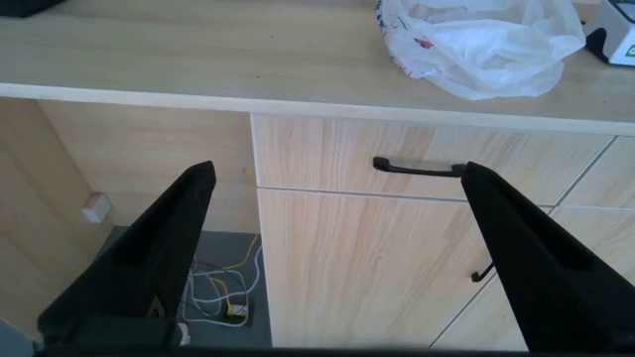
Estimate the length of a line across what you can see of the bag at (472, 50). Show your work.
Actual span ≈ 20.9 cm
Edge pixels: (388, 50), (578, 50)
Span in pixels = 578 - 388 = 190 px
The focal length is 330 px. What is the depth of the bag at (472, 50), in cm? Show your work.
Distance = focal length × actual span / span in pixels = 330 × 20.9 / 190 = 36.3 cm
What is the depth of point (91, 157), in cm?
106.6
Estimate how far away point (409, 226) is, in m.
0.525
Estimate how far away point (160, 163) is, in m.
1.073
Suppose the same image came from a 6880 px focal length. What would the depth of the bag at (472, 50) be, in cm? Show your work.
Distance = focal length × actual span / span in pixels = 6880 × 20.9 / 190 = 756.8 cm
